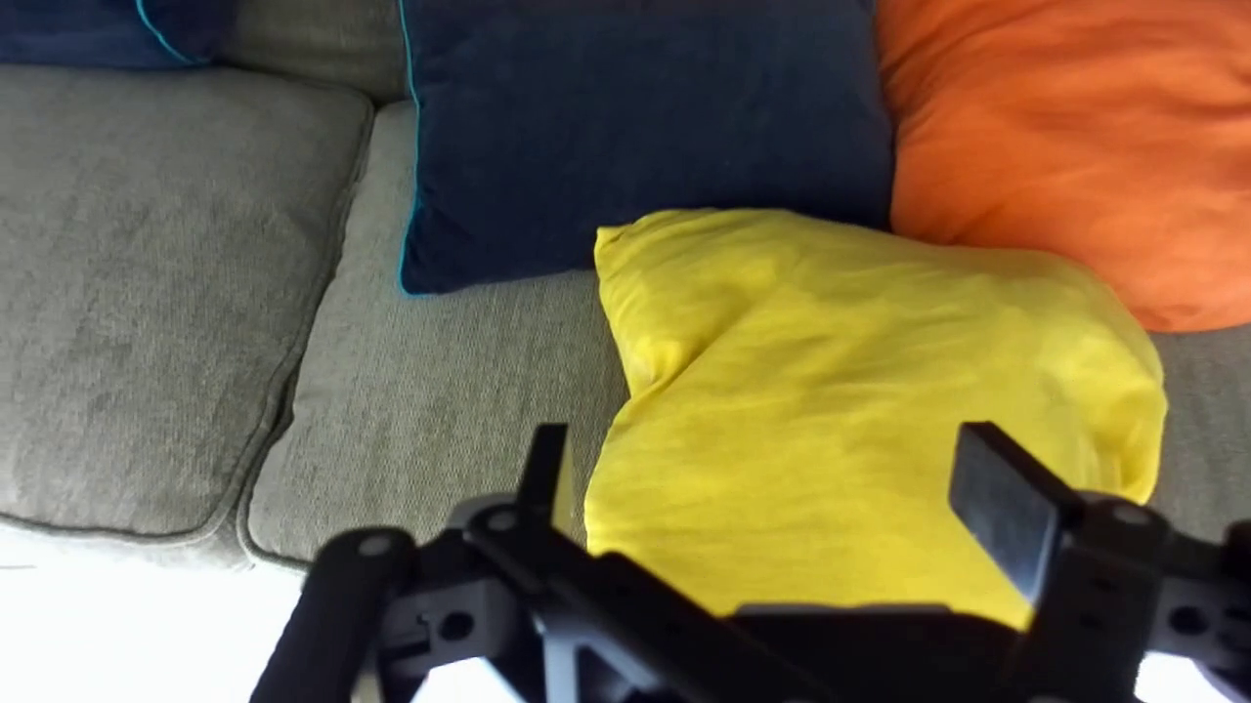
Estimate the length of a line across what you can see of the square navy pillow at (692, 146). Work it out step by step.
Real size ≈ 37.3 cm
Edge pixels: (417, 146), (891, 146)
Apparent size = 891 - 417 = 474 px
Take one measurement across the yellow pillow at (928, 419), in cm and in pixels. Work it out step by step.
Real size ≈ 34.6 cm
Edge pixels: (625, 406), (1161, 429)
Apparent size = √((1161 - 625)² + (429 - 406)²) = 536 px
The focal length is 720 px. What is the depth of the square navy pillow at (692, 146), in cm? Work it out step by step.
Depth = focal length · real size / apparent size = 720 · 37.3 / 474 = 56.7 cm
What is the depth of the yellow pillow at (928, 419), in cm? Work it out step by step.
Depth = focal length · real size / apparent size = 720 · 34.6 / 536 = 46.5 cm
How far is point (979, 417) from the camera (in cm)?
40.4
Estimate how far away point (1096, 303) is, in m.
0.459
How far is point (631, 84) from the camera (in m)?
0.519
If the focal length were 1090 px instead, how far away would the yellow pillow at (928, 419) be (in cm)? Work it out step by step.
Depth = focal length · real size / apparent size = 1090 · 34.6 / 536 = 70.4 cm
